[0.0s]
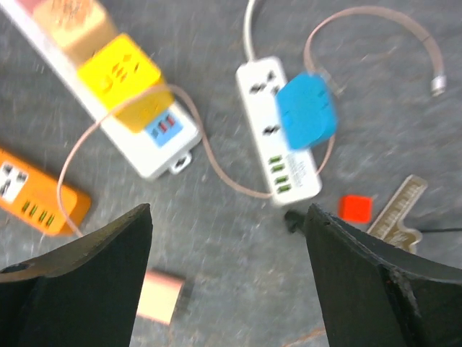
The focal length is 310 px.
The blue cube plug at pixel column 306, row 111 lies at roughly 29 centimetres from the camera.
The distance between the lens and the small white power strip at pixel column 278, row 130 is 33 centimetres.
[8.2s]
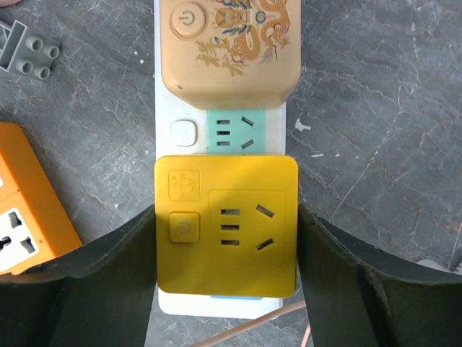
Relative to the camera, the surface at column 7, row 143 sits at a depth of 21 centimetres.
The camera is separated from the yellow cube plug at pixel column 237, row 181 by 12 centimetres.
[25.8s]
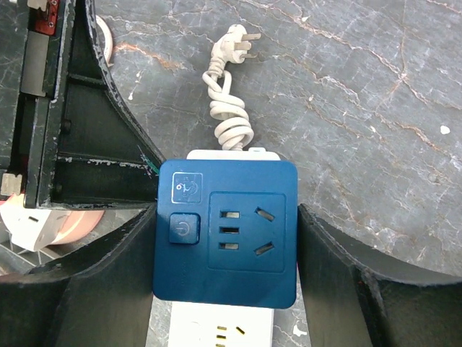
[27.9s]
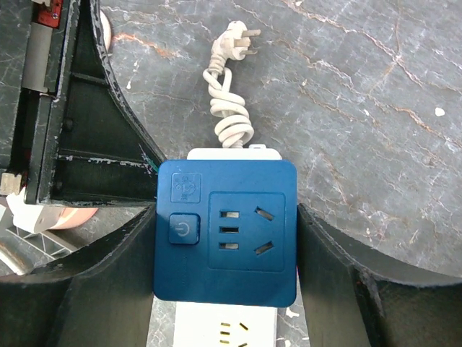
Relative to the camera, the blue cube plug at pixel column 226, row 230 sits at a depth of 13 centimetres.
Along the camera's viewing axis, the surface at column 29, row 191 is 13 centimetres out.
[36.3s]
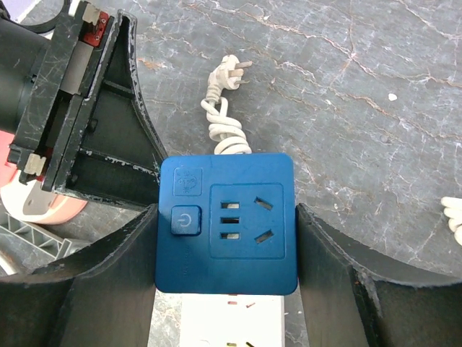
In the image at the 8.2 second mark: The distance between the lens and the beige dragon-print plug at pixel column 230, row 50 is 12 centimetres.
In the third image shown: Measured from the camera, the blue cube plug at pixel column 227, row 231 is 13 centimetres away.
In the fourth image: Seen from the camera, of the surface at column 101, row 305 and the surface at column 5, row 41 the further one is the surface at column 5, row 41.
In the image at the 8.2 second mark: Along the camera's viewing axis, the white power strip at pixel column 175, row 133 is 19 centimetres out.
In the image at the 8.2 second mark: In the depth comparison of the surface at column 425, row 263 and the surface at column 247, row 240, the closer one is the surface at column 247, row 240.
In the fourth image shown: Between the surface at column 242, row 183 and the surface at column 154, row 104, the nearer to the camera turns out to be the surface at column 242, row 183.
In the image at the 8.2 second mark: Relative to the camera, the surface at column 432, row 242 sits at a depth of 20 centimetres.
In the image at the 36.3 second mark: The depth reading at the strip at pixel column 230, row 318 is 23 centimetres.
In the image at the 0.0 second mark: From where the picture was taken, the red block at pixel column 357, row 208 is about 32 centimetres away.
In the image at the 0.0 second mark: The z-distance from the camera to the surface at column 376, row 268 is 8 centimetres.
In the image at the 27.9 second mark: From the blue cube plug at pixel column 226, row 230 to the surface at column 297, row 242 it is 3 centimetres.
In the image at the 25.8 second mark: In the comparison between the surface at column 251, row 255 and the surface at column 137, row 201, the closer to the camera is the surface at column 251, row 255.
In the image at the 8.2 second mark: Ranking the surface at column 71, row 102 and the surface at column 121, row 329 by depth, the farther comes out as the surface at column 71, row 102.
